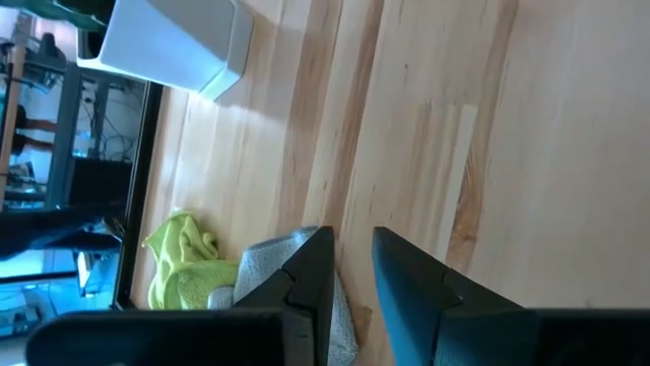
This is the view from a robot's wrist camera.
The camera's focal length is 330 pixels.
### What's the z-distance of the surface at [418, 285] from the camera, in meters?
0.067 m

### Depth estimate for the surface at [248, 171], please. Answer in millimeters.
355 mm

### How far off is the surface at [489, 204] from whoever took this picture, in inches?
7.7 in

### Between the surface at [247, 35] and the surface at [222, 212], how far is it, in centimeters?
20.5 cm

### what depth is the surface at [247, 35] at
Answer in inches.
14.6 in

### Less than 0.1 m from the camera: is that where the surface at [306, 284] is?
Yes

